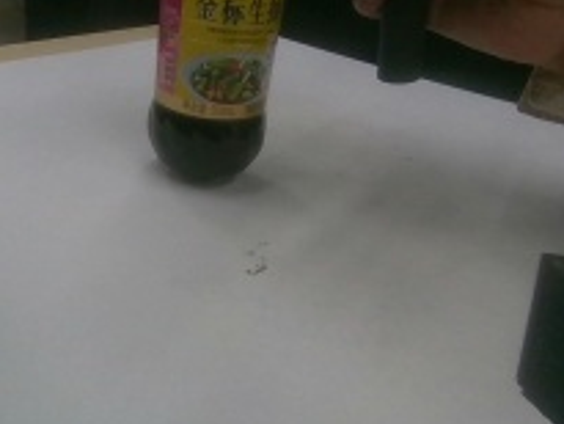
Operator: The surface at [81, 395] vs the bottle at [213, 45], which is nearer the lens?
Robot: Of the bottle at [213, 45] and the surface at [81, 395], the one nearer the lens is the surface at [81, 395].
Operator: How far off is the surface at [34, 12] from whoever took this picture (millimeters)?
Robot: The camera is separated from the surface at [34, 12] by 1580 mm.
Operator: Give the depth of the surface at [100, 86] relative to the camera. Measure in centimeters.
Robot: The estimated depth of the surface at [100, 86] from the camera is 44.6 cm.
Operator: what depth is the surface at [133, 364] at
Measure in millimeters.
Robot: The range from the camera to the surface at [133, 364] is 199 mm.
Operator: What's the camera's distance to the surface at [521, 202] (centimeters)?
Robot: The surface at [521, 202] lies at roughly 40.1 cm from the camera.
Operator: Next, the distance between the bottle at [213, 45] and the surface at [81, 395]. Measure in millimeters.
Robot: A string stretched from the bottle at [213, 45] to the surface at [81, 395] would measure 174 mm.
